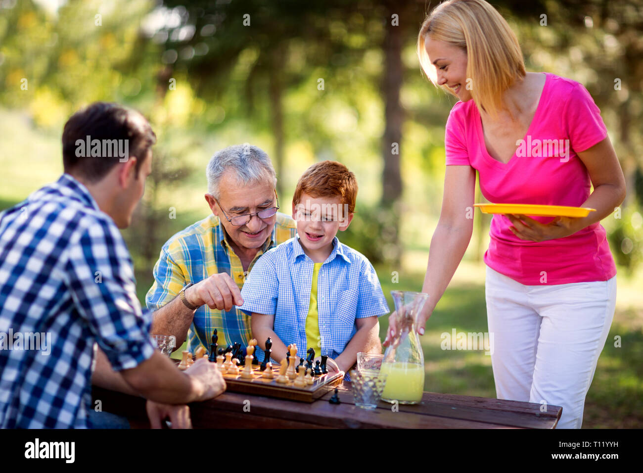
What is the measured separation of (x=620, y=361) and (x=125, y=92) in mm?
12770

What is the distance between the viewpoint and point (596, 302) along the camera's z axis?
265cm

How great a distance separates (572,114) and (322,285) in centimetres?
143

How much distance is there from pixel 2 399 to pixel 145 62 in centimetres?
1164

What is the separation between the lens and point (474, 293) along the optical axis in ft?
37.5

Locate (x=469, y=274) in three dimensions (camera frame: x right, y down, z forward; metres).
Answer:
(3.68, 0.94, 14.74)

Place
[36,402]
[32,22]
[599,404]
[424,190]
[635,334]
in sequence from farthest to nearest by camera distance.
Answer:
[424,190], [32,22], [635,334], [599,404], [36,402]

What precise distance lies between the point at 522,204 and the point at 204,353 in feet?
5.09

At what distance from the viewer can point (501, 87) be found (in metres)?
2.67

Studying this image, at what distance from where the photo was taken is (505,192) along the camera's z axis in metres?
2.82

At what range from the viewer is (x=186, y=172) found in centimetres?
1016

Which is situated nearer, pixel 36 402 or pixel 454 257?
pixel 36 402

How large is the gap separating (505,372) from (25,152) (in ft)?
63.8

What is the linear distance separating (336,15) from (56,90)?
7675 millimetres

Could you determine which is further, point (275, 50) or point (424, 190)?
point (424, 190)

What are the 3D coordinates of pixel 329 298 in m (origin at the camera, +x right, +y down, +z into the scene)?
(0.04, 0.32, 3.04)

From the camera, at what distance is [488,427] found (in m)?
2.01

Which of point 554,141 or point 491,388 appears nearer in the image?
point 554,141

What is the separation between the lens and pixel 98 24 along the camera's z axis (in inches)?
519

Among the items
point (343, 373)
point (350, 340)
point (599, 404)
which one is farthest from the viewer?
point (599, 404)

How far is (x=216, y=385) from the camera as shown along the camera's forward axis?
7.20 feet

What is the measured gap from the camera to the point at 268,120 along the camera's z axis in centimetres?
1709

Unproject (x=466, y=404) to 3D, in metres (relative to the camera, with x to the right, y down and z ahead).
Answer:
(0.56, 0.65, 2.28)
